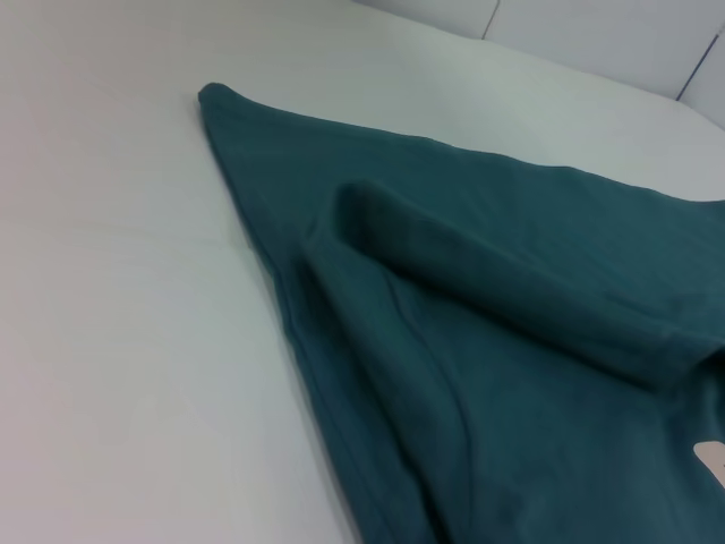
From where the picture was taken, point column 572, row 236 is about 0.493 metres away.
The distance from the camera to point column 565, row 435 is 0.303 metres.
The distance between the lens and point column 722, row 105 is 1.062 metres.
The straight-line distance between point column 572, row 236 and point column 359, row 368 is 0.265 metres.
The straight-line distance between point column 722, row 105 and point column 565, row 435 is 0.951 metres.
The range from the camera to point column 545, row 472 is 0.277 metres.
